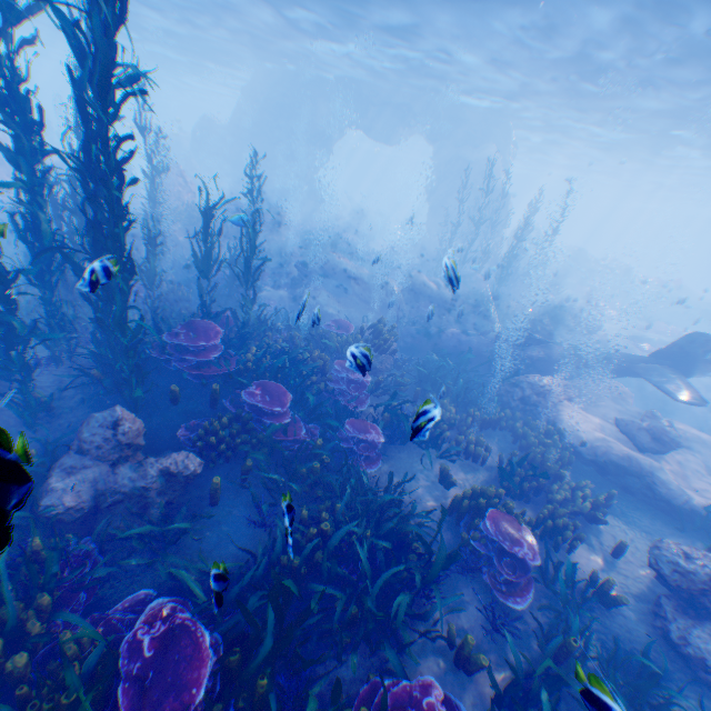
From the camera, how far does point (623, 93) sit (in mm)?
19078

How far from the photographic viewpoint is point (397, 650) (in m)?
4.84

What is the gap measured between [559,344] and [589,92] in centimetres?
1679

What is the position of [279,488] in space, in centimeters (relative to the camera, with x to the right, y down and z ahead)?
(-151, 263, 704)

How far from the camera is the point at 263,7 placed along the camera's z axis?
18250 mm

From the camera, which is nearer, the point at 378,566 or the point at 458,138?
the point at 378,566

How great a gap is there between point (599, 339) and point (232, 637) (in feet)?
77.6

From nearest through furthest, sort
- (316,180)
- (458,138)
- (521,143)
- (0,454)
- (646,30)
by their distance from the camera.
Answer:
(0,454)
(646,30)
(458,138)
(316,180)
(521,143)

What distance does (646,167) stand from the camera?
35750 mm

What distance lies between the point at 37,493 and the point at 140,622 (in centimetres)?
275

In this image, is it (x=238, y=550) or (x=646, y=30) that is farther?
(x=646, y=30)

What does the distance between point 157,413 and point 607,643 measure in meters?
9.13

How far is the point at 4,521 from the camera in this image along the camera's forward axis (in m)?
1.70

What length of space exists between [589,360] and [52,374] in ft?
52.8

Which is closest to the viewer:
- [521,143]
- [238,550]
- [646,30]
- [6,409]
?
[238,550]

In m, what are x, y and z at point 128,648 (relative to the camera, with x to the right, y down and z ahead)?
(-2.40, 3.10, 3.76)

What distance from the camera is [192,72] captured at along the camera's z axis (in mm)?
38906

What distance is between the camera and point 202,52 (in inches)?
1170

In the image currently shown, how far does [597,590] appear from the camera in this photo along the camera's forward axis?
20.7 feet

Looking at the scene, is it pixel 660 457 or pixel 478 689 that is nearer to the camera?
pixel 478 689

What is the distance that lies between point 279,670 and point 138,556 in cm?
282

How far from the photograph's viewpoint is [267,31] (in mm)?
21594

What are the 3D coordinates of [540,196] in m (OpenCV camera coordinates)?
(12.56, -10.83, 24.14)
